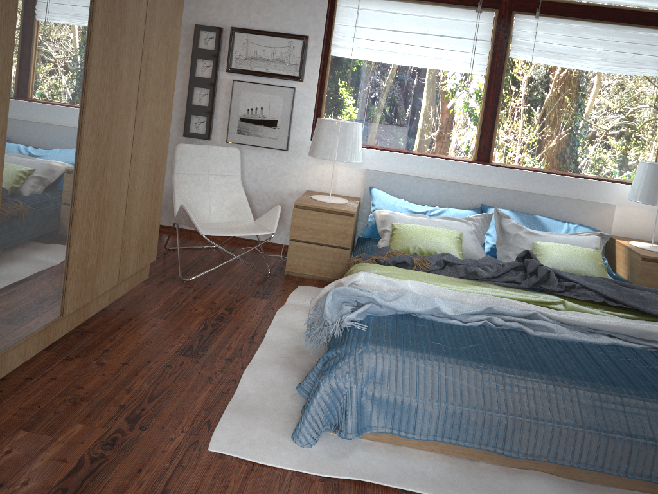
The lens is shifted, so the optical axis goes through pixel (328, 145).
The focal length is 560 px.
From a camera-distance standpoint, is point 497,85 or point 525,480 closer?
point 525,480

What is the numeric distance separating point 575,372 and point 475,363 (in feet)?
1.32

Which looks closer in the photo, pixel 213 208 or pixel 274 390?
pixel 274 390

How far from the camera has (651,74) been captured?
4226mm

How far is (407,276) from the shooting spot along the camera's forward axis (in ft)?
9.42

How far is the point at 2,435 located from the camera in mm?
1843

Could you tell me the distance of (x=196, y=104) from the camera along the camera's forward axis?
4493 mm

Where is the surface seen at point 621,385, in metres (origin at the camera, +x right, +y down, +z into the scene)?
(1.11, 0.91, 2.13)

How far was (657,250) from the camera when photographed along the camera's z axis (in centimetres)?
378

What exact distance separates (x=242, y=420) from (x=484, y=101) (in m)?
3.09

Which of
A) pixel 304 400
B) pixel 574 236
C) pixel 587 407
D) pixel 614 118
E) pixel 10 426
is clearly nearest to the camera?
pixel 10 426

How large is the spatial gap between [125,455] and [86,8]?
1.58 meters

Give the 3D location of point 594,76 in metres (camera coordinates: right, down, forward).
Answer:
(2.04, -0.52, 4.31)

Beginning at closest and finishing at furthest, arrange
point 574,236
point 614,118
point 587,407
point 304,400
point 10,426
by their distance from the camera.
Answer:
point 10,426 < point 587,407 < point 304,400 < point 574,236 < point 614,118

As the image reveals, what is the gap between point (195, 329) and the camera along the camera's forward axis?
2.83 meters

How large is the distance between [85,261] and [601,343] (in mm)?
2284

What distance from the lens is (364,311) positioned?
2463 mm

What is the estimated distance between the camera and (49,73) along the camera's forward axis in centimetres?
196

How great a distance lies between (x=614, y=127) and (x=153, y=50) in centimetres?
345

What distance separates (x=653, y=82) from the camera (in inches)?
168

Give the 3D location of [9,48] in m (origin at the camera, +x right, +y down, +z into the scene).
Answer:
(-0.98, -0.30, 1.72)

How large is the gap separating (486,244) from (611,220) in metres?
1.01

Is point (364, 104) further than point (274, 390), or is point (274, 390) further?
point (364, 104)
